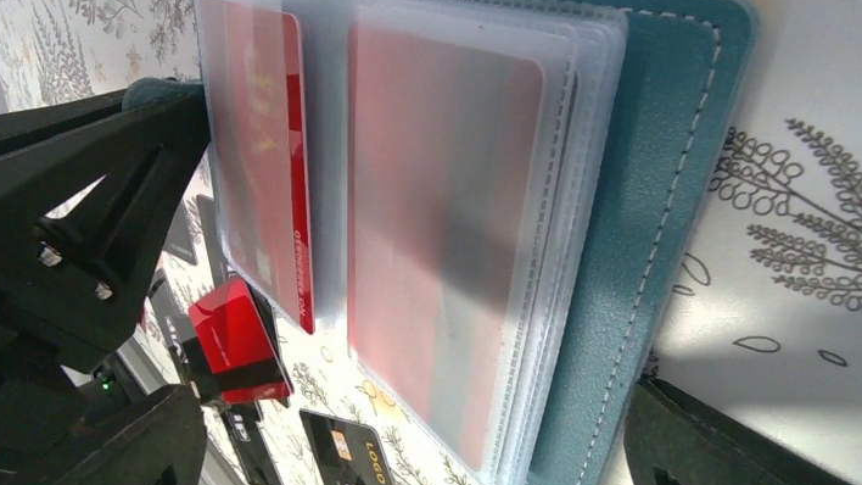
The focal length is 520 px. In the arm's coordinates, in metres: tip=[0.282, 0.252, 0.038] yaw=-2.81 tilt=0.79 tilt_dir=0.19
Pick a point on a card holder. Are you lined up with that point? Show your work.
Card holder: at (692, 27)
Spot straight below the gripper: (469, 377)
Error right in the image ≈ 0.028 m
Error up in the image ≈ 0.064 m
Image right, in the arm's axes = (cos(yaw), sin(yaw)) = (cos(-2.81), sin(-2.81)) = (-0.946, -0.326)
Image up, in the arm's axes = (-sin(yaw), cos(yaw)) = (0.326, -0.946)
Move = error right * image right + error up * image up = 0.028 * (-0.946, -0.326) + 0.064 * (0.326, -0.946) = (-0.006, -0.070) m
Goal = tip + move = (0.282, 0.252) + (-0.006, -0.070) = (0.276, 0.182) m
Length of the move = sqrt((-0.006)^2 + (-0.070)^2) = 0.070 m
Lined up (within 0.02 m)? 0.070 >= 0.02, so no
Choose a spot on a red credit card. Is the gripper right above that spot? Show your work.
Red credit card: at (250, 48)
Spot straight below the gripper: (469, 377)
Error right in the image ≈ -0.072 m
Error up in the image ≈ 0.063 m
Image right, in the arm's axes = (cos(yaw), sin(yaw)) = (cos(-2.81), sin(-2.81)) = (-0.946, -0.326)
Image up, in the arm's axes = (-sin(yaw), cos(yaw)) = (0.326, -0.946)
Move = error right * image right + error up * image up = -0.072 * (-0.946, -0.326) + 0.063 * (0.326, -0.946) = (0.089, -0.036) m
Goal = tip + move = (0.282, 0.252) + (0.089, -0.036) = (0.371, 0.216) m
Length of the move = sqrt(0.089^2 + (-0.036)^2) = 0.096 m
Lined up (within 0.02 m)? 0.096 >= 0.02, so no
